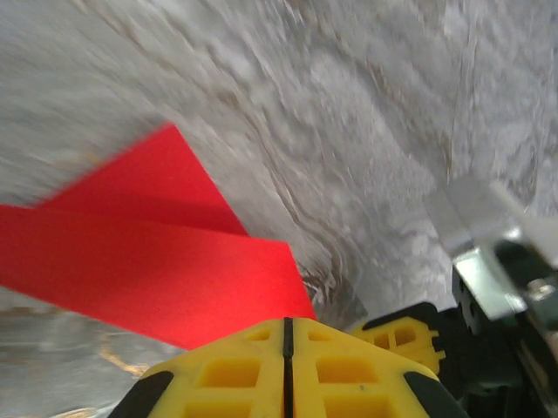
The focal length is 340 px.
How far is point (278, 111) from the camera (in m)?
0.170
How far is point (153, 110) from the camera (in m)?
0.130
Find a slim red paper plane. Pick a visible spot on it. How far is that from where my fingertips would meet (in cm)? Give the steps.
Where the fingertips would meet: pixel (288, 338), depth ≈ 9.3 cm
Slim red paper plane: pixel (140, 248), depth ≈ 12.3 cm
Forward = object depth - fingertip depth = 12.3 - 9.3 = 3.0 cm
Right of the fingertips ≈ -5.3 cm
Down from the fingertips ≈ -2.1 cm
Straight-line distance = √(forward² + right² + down²) = √(3.0² + (-5.3)² + (-2.1)²) = 6.4 cm
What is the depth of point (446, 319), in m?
0.159
